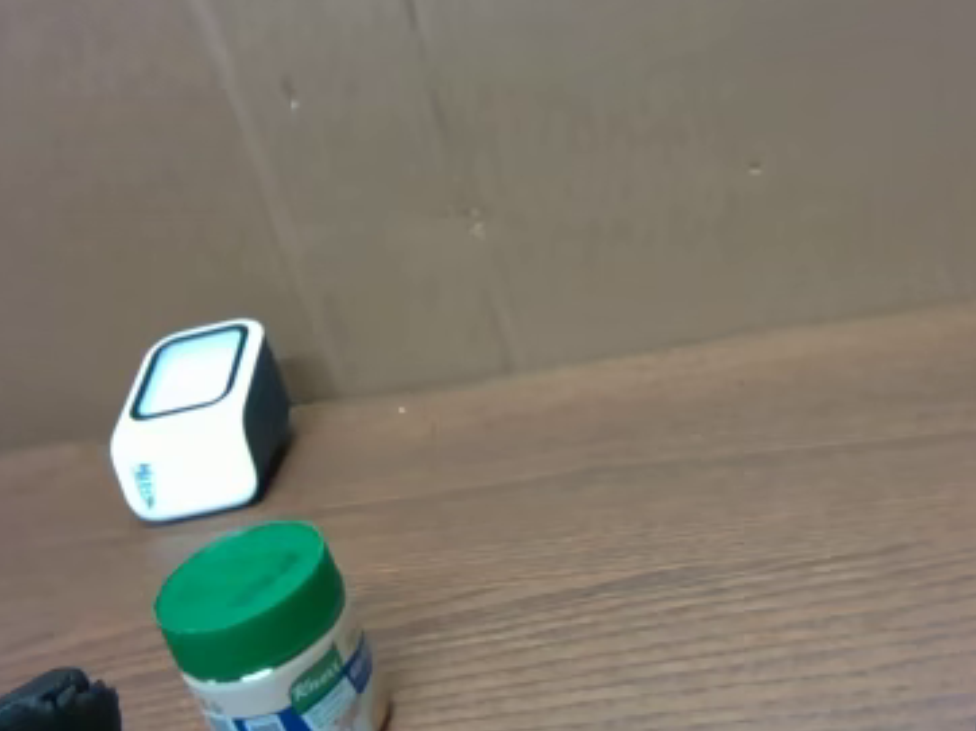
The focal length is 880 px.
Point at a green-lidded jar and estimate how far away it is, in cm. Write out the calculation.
Pixel: (252, 608)
Edge pixels: (197, 697), (353, 618)
Apparent size = √((353 − 197)² + (697 − 618)²) = 175 px
True size ≈ 6.1 cm
Distance = focal length × true size ÷ apparent size = 880 × 6.1 ÷ 175 = 30.7 cm
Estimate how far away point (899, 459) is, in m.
0.44
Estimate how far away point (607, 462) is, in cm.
50.7
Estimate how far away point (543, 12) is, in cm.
54.1
